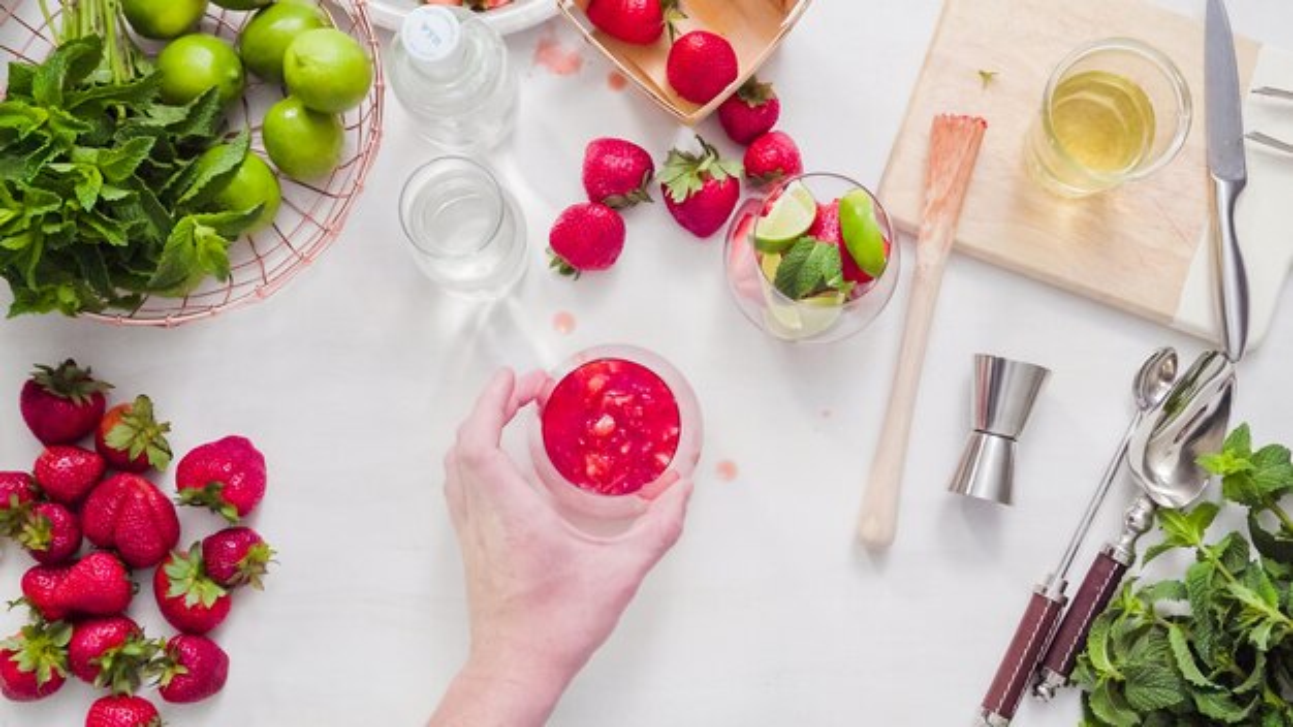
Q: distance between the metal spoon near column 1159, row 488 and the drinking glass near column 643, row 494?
approximately 0.275 m

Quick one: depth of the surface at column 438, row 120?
approximately 1.011 m

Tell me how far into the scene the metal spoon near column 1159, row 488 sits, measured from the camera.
approximately 1.012 m

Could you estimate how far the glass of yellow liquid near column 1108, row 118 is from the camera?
approximately 1.018 m

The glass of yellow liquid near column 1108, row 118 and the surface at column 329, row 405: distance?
approximately 0.441 m

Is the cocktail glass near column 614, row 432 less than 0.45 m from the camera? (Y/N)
N

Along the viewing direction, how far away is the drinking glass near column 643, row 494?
approximately 0.972 m

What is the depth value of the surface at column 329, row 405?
approximately 1.029 m

